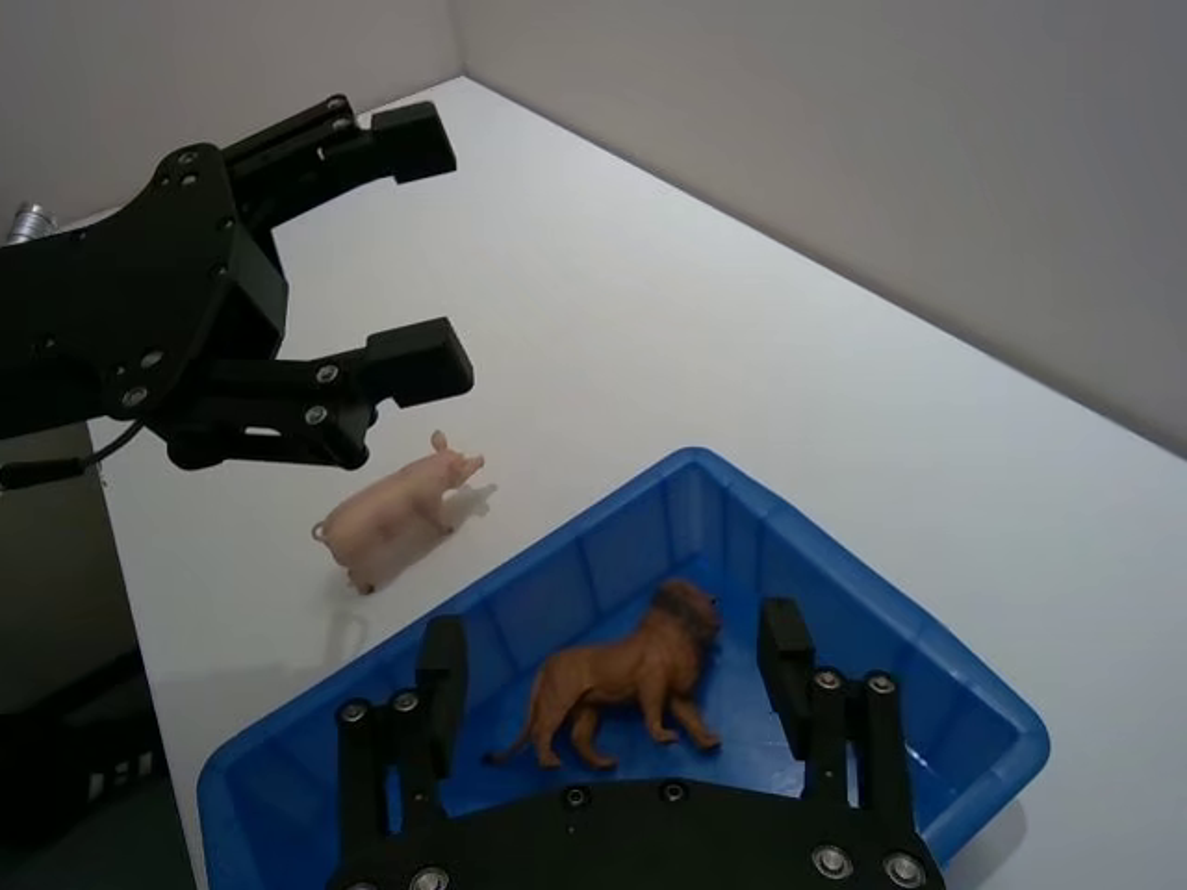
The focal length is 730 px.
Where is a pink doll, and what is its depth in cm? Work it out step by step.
Position in the image: (399, 521)
Endpoints: (337, 561), (478, 456)
Apparent size = √((478 - 337)² + (561 - 456)²) = 176 px
Physical size ≈ 9.3 cm
Depth = focal length · physical size / apparent size = 730 · 9.3 / 176 = 38.6 cm
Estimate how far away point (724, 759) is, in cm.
30.4
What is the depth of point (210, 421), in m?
0.157
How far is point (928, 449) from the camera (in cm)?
40.6
